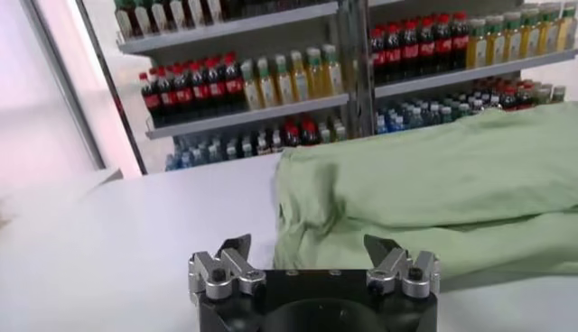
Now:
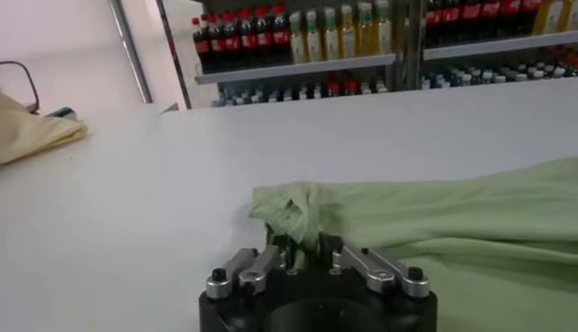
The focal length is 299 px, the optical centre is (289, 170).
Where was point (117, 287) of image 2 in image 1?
out of view
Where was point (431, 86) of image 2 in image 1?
[385, 121]
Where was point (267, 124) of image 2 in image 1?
[226, 190]
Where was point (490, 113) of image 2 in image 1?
[465, 156]
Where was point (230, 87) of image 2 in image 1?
[186, 138]
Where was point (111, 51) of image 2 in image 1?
[52, 111]
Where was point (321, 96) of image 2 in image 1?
[281, 140]
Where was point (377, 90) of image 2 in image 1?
[335, 130]
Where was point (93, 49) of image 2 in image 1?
[30, 110]
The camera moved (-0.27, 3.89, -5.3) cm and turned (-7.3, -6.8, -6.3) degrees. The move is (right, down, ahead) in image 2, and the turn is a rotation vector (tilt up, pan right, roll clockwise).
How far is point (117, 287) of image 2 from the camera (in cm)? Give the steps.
Same point in image 1: out of view, so can't triangulate
Depth by eye ~ 22.5 cm
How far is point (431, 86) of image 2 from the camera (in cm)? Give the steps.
Same point in image 1: (385, 121)
Lens distortion: small
With the camera's turn undone = (385, 121) rotated by (7.3, 6.8, 6.3) degrees = (437, 91)
Disparity in x = 437 - 431 = 6 px, too small to triangulate
Depth by eye ~ 130.7 cm
